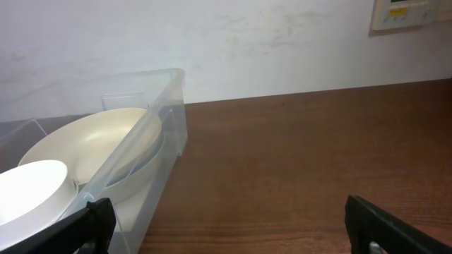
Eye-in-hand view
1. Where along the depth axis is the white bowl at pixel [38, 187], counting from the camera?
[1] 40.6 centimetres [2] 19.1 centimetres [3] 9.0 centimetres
2
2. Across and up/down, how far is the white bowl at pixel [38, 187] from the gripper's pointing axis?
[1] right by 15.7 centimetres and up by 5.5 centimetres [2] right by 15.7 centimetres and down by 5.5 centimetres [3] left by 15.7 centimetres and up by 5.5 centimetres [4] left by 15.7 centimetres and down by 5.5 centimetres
4
